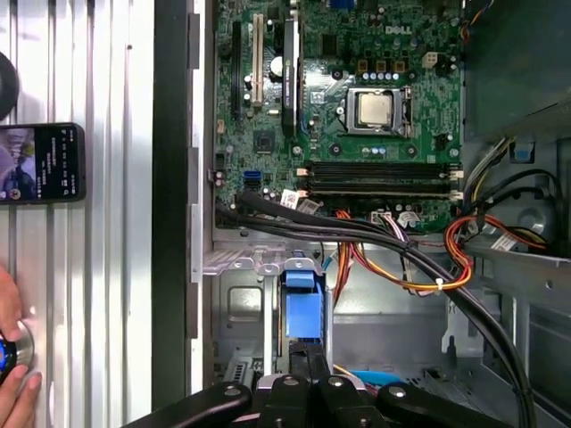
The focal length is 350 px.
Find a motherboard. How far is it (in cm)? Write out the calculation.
Location: (337, 91)
Opposite edges: (215, 116), (459, 116)
Size in the image = 459 − 215 = 244 px
Real size ≈ 24.5 cm
Distance from the camera = focal length × real size / size in the image = 350 × 24.5 / 244 = 35.1 cm
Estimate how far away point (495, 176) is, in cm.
35.7
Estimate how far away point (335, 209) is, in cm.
33.5
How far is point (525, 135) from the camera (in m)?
0.329
